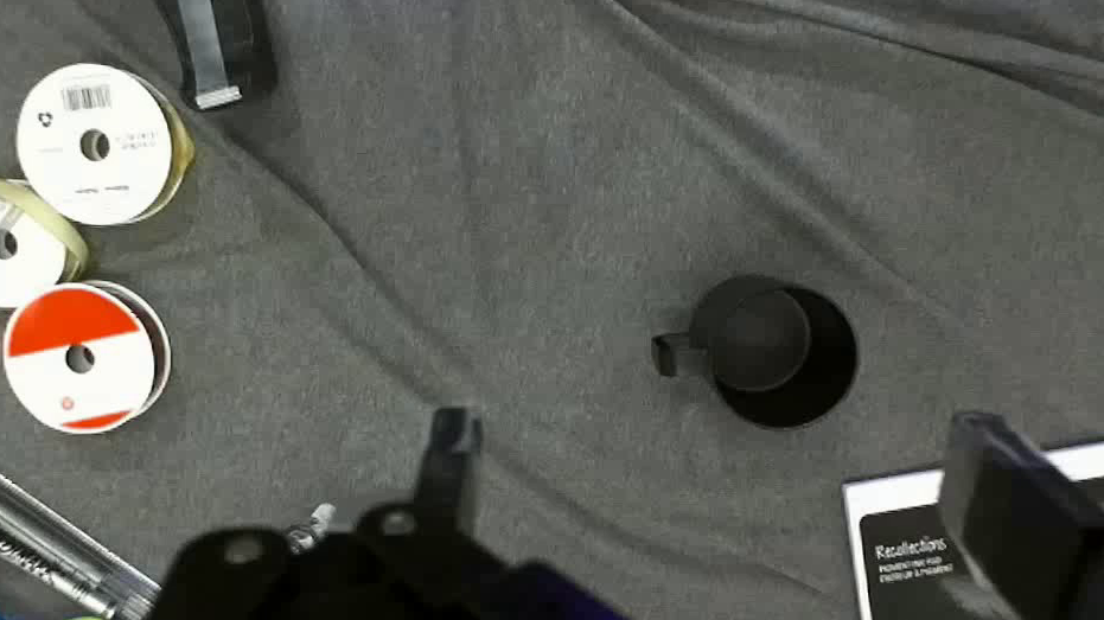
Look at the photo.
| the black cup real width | 0.107 m |
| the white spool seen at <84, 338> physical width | 0.104 m |
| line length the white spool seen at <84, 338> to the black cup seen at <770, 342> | 0.445 m |
